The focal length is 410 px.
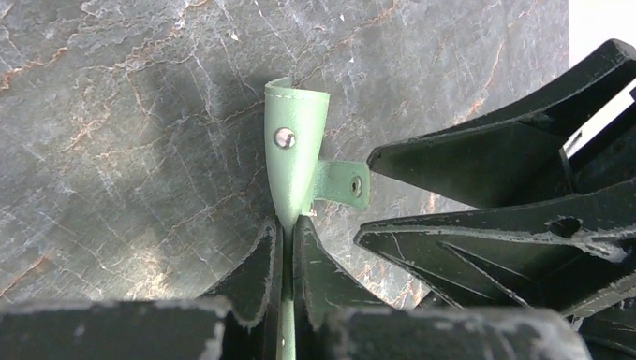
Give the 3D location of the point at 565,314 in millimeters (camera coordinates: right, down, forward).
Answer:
(96, 52, 162)

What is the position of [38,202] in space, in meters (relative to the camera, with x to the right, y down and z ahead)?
(-0.094, 0.008, 0.130)

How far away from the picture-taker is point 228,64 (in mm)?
175

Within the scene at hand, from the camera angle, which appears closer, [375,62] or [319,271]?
[319,271]

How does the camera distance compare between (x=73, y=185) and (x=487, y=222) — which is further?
(x=487, y=222)

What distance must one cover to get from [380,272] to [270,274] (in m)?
0.197

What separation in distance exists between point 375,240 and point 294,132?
74 millimetres

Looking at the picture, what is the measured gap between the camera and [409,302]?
1.012ft

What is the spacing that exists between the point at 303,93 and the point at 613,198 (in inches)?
4.20

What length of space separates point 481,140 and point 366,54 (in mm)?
85

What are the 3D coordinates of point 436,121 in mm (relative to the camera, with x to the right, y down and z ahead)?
(86, -43, 303)

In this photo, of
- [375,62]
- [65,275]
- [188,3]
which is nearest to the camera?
[65,275]

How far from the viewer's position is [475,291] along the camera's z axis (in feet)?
0.601

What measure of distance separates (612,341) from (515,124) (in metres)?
0.199

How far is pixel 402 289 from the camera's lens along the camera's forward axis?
298 mm

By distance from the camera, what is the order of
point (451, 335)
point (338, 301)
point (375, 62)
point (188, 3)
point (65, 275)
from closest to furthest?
point (451, 335), point (338, 301), point (65, 275), point (188, 3), point (375, 62)

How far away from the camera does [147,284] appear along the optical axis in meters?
0.161

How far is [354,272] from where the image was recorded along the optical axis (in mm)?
256

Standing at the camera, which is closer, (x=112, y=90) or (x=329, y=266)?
(x=329, y=266)

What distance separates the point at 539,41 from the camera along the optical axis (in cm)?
43.3

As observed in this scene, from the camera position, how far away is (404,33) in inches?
10.36

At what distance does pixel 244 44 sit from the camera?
0.591ft

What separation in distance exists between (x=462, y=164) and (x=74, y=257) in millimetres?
179
